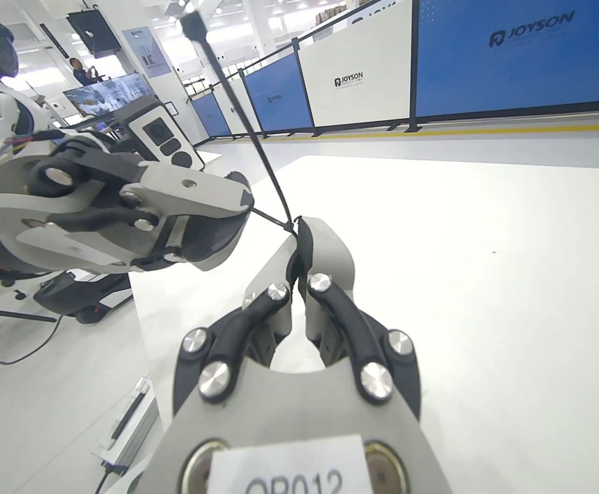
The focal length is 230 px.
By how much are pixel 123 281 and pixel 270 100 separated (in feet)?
9.986

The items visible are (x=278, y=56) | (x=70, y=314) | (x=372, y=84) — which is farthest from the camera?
(x=278, y=56)

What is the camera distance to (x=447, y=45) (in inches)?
65.05

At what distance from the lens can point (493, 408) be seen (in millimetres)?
151

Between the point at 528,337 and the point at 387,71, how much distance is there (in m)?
2.558

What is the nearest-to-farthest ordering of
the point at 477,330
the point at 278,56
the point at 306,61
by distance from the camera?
the point at 477,330 → the point at 306,61 → the point at 278,56

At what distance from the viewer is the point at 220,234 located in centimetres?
13.4

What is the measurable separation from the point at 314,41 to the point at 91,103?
11.943 feet

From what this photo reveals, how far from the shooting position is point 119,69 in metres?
3.831

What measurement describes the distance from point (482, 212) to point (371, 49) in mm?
2465

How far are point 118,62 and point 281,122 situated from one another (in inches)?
133.95

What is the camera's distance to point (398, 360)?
2.60 inches

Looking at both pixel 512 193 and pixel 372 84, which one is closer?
pixel 512 193

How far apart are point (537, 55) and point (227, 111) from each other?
4.175 meters

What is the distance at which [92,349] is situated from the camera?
4.296 feet

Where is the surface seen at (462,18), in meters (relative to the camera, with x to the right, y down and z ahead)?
(1.148, -1.584, 1.517)

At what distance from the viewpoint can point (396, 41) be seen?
6.035 ft

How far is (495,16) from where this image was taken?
1.406 m

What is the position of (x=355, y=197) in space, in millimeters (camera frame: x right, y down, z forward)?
(104, -78, 416)

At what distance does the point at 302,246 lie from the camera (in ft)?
0.357

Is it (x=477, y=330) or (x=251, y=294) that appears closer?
(x=251, y=294)

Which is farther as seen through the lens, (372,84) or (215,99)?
(215,99)

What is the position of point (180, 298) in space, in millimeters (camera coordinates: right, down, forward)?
(-193, 98, 330)
